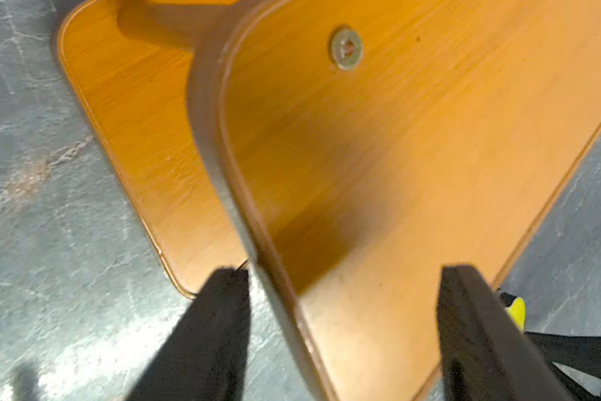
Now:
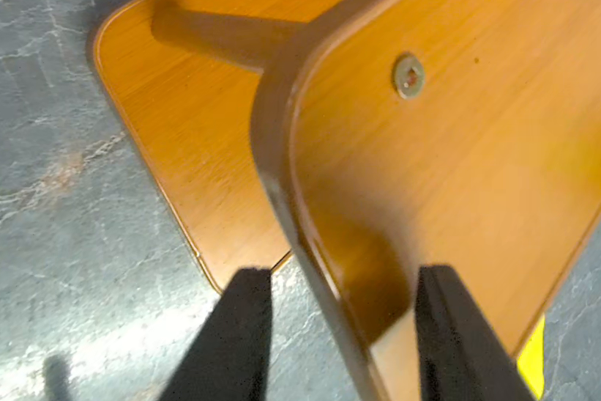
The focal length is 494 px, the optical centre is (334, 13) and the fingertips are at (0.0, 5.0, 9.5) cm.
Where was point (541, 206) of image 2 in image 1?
[490, 185]
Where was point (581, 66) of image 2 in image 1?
[527, 56]
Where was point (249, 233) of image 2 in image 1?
[214, 232]
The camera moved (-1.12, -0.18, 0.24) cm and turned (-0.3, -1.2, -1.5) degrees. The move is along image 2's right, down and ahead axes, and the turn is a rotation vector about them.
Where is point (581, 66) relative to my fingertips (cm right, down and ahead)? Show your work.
Same point in image 1: (527, 56)
Lens distortion: small
Corrected for the turn = (527, 56) rotated by (0.3, 1.2, 1.5) degrees = (538, 59)
Disparity in x = 538 - 581 = -43 px
Pixels from centre = 538 - 334 = 204 px
Depth = (focal length * move right - pixels from centre * move ahead) / disparity = (494 * (-1.12) - 204 * 0.24) / (-43) = (-553.28 - 48.96) / (-43) = -602.24 / (-43) = 14.0 cm
Right of the camera = (x - centre x) * depth / focal length = (581 - 334) * 14.0 / 494 = 7.0 cm
Down from the camera = (y - centre y) * depth / focal length = (66 - 13) * 14.0 / 494 = 1.5 cm
From the fingertips = (right, down, depth) - fingertips = (7.0, 1.5, 14.0) - (0.0, 5.0, 9.5) = (7.0, -3.5, 4.5) cm
Between the fingers? no
